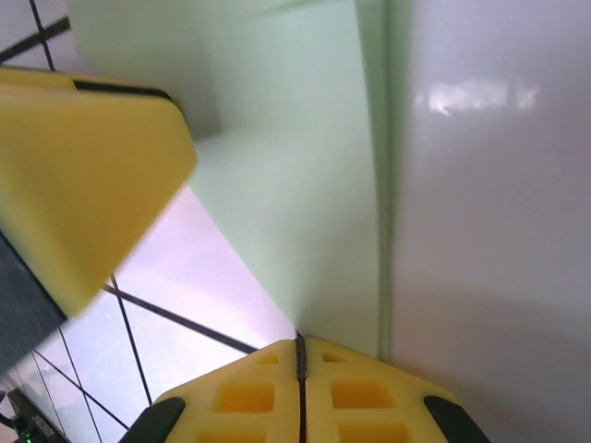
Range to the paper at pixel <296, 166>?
roughly 7.8 cm

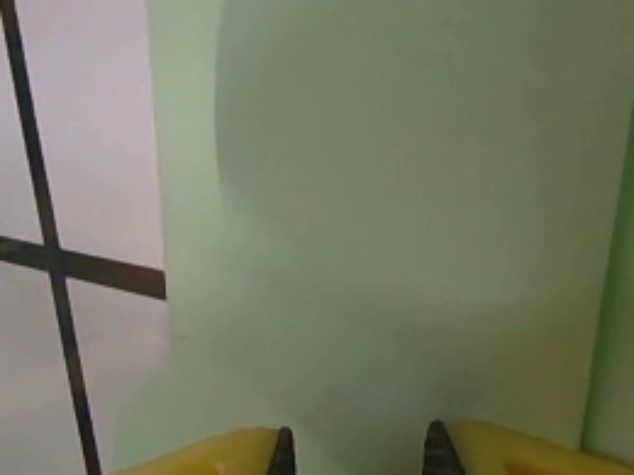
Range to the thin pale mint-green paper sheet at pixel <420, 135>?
roughly 8.5 cm

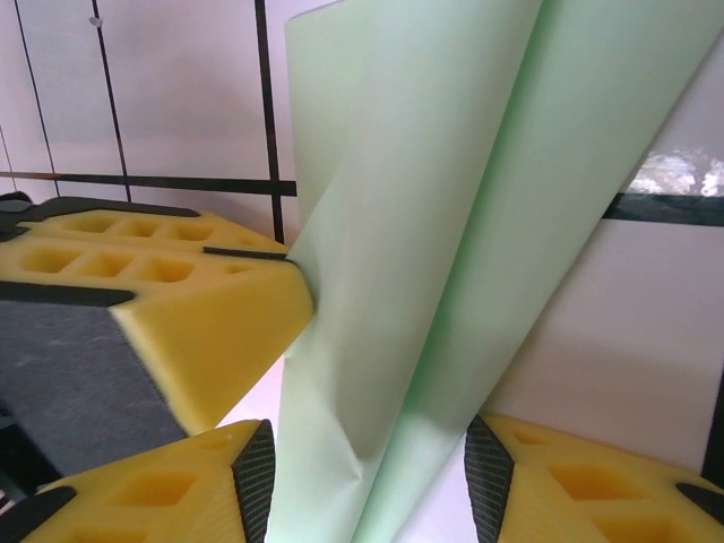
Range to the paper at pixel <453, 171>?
roughly 7.0 cm

